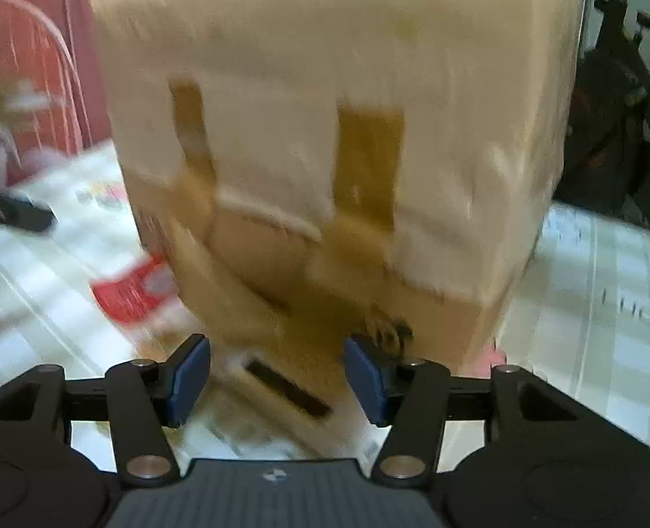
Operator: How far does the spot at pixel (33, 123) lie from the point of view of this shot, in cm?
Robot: 50.4 cm.
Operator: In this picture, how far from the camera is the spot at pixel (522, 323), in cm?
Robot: 28.1 cm.
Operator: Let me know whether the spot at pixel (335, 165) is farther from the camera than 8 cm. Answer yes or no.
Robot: Yes.
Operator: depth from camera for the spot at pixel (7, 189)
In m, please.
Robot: 0.506 m.
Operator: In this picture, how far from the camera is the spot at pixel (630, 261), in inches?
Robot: 13.1 in.
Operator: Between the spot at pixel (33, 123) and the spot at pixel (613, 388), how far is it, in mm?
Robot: 732 mm.
